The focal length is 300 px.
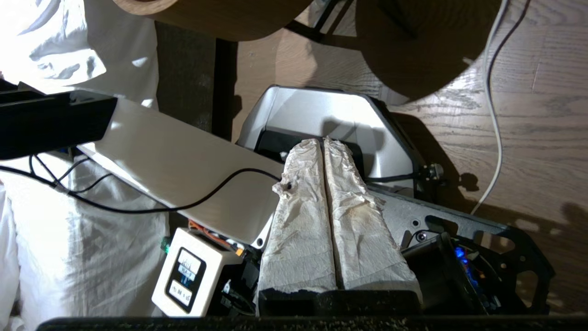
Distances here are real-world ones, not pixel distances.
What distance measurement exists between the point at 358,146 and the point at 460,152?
27.7cm

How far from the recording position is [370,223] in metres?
0.086

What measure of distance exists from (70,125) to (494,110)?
0.735 meters

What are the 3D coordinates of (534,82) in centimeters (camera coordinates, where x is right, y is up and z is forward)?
(48.1, 16.6, 58.3)

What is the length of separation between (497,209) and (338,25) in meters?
0.613

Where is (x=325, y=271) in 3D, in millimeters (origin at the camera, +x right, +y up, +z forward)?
(8, -26, 73)

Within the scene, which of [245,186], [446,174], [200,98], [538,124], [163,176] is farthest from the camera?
[200,98]

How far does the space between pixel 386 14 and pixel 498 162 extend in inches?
16.45

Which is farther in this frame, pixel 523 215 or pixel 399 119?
pixel 399 119

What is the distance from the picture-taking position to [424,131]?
2.379 ft

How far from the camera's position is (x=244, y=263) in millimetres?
454

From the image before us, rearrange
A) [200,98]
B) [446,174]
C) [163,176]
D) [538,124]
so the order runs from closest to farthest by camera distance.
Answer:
[163,176]
[538,124]
[446,174]
[200,98]

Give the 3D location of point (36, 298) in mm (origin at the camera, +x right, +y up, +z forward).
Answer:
(-799, -410, 910)

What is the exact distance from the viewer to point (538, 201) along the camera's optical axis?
0.606 metres

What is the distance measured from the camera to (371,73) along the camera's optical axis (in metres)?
0.785

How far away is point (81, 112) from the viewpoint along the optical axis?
10.30 inches

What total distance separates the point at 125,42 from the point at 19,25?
0.205 meters

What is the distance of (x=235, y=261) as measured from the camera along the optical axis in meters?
0.445

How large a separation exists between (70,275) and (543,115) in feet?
3.901

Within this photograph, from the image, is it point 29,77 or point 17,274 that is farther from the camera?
point 17,274

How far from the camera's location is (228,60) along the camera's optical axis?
1090 millimetres

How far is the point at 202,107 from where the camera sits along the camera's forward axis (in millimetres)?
1009
